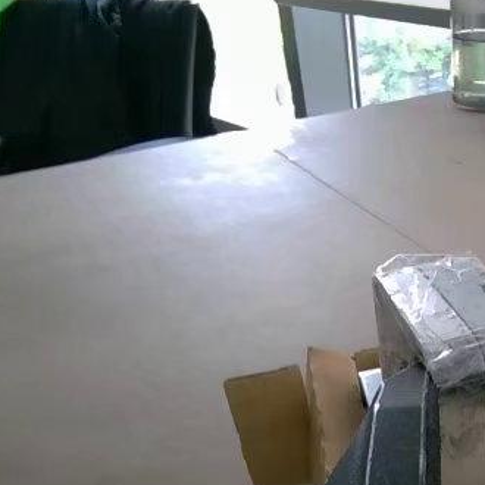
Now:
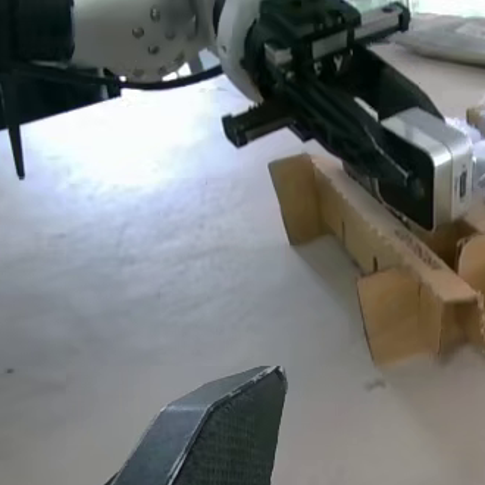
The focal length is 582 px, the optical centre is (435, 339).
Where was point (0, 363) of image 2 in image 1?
out of view
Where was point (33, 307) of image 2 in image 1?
out of view
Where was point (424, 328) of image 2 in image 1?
out of view
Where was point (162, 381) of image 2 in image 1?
out of view
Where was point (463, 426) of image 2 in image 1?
out of view
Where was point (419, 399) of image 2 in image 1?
out of view
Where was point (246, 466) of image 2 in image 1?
on the gripper
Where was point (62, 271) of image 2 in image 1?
out of view
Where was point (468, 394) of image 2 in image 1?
out of view
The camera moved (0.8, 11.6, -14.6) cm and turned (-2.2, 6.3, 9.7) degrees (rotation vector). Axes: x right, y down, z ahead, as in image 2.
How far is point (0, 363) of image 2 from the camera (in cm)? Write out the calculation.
In image 1: out of view, so can't triangulate
Estimated depth ≈ 27.5 cm
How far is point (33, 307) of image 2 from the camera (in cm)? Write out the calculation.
In image 1: out of view, so can't triangulate
Estimated depth ≈ 31.2 cm
